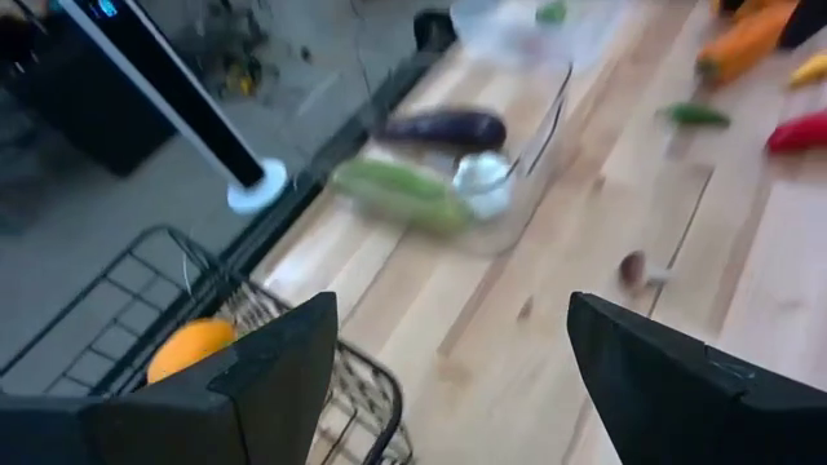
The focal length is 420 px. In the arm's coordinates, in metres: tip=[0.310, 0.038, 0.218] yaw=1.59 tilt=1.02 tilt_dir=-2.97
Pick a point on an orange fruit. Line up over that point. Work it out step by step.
Orange fruit: at (191, 348)
Where the gripper would land: (514, 461)
Offset right in the image ~ -0.254 m
Offset up in the image ~ 0.090 m
Image right, in the arm's axes = (cos(yaw), sin(yaw)) = (cos(1.59), sin(1.59)) = (-0.019, 1.000)
Image up, in the arm's axes = (-sin(yaw), cos(yaw)) = (-1.000, -0.019)
Move = offset right * image right + offset up * image up = -0.254 * (-0.019, 1.000) + 0.090 * (-1.000, -0.019) = (-0.085, -0.256) m
Target = tip + move = (0.310, 0.038) + (-0.085, -0.256) = (0.225, -0.218) m
Length of the move = sqrt((-0.085)**2 + (-0.256)**2) = 0.270 m
Lined up already (within 0.02 m)? 0.270 >= 0.02, so no
